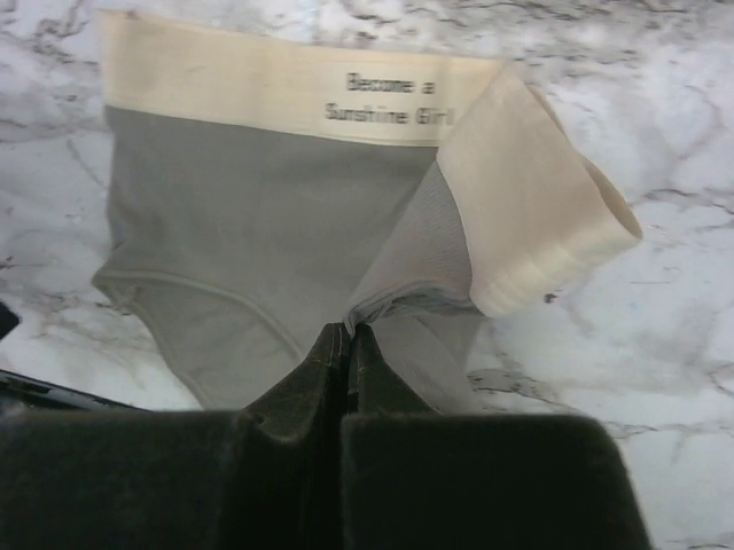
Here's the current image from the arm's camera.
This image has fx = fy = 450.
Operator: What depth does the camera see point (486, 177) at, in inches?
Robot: 6.3 inches.
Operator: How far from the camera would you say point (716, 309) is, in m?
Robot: 0.205 meters.
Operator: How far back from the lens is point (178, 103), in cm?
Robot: 20.1 centimeters.
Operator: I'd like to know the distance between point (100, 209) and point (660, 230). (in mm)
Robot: 266 millimeters.
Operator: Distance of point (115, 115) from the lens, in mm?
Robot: 206 millimeters.
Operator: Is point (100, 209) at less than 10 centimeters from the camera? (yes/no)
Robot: No.
